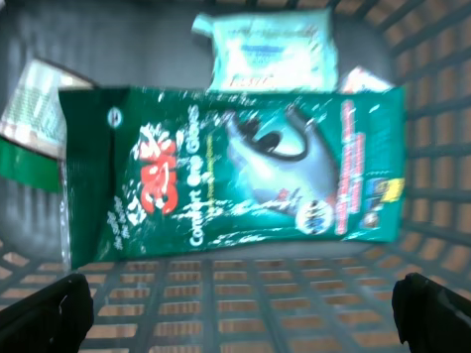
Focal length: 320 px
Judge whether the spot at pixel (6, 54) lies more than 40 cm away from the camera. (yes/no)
No
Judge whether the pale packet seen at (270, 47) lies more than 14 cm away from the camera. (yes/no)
Yes
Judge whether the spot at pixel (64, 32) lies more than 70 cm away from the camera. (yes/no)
No
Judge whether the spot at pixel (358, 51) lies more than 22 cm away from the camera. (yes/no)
Yes
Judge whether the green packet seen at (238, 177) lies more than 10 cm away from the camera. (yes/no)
Yes
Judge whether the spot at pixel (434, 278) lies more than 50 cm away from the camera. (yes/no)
No
